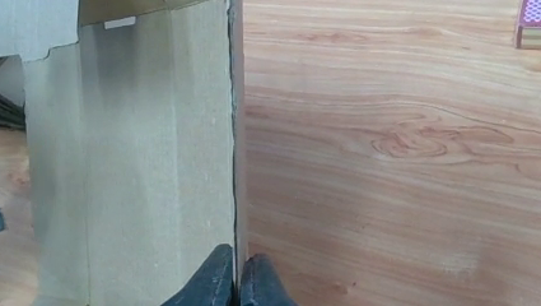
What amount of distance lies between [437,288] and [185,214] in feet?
0.461

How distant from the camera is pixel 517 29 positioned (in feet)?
1.133

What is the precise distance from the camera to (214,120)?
27.0 centimetres

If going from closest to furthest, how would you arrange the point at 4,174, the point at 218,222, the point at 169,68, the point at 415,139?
the point at 218,222 < the point at 169,68 < the point at 415,139 < the point at 4,174

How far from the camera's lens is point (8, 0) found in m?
0.288

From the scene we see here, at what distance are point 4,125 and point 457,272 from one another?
35.0 cm

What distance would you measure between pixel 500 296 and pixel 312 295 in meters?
0.100

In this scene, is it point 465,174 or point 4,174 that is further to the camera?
point 4,174

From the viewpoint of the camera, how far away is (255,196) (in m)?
0.358

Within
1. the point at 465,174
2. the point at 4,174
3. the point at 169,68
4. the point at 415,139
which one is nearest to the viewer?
the point at 169,68

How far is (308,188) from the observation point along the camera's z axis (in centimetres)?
34.9

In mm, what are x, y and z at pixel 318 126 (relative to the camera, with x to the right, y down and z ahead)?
(33, -17, 372)

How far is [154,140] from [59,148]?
0.086m

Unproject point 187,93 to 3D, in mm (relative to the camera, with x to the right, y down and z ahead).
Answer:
(-42, -30, 282)

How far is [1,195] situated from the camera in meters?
0.434

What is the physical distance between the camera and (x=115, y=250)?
1.053ft

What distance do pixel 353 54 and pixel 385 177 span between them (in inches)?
4.18

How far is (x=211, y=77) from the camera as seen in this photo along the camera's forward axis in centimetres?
27.0

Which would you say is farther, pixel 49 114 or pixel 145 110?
pixel 49 114

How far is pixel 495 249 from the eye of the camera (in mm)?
292

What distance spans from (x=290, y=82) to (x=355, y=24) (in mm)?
65

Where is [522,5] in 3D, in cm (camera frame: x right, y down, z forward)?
(15.7, -9.1, 34.8)

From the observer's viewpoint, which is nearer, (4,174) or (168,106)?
(168,106)
